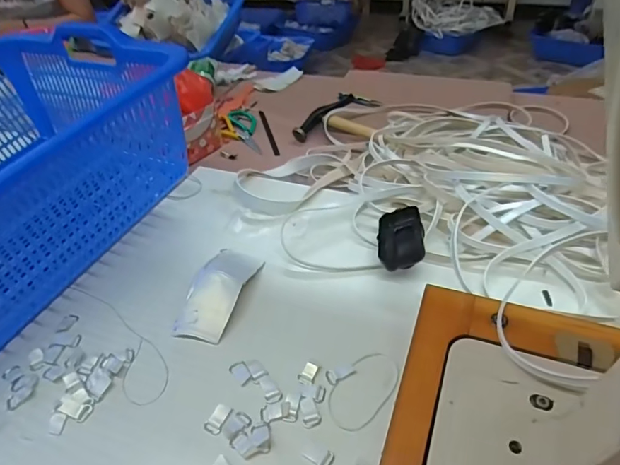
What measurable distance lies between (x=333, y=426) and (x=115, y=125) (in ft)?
1.214

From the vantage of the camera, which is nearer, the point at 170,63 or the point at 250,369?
the point at 250,369

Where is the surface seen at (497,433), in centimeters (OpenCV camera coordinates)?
(15.0, 16.1, 36.3)

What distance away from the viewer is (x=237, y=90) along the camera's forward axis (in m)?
1.162

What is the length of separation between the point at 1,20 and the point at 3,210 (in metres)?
1.528

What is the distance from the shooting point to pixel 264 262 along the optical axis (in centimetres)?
54.8

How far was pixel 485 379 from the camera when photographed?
0.396 meters

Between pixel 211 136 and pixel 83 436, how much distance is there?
643 mm

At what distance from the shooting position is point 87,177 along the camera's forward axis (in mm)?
469

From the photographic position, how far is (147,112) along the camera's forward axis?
19.90 inches

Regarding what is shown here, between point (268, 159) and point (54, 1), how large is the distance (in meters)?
1.141

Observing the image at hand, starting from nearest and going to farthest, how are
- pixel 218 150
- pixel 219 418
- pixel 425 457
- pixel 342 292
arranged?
pixel 425 457
pixel 219 418
pixel 342 292
pixel 218 150

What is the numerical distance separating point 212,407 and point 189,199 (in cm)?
35.0

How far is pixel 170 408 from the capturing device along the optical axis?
0.417m

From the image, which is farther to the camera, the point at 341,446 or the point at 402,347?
the point at 402,347

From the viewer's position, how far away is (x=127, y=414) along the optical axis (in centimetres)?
41.6

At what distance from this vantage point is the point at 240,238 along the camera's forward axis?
1.951 feet

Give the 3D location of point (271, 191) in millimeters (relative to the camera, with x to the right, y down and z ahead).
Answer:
(-59, -62, 680)

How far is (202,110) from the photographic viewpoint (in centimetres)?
88.0

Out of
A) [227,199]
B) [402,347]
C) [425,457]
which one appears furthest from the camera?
[227,199]

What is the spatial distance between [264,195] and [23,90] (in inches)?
16.70

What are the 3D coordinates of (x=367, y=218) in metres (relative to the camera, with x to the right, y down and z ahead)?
(0.077, -0.018, 0.603)

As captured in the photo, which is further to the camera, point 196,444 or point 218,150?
point 218,150
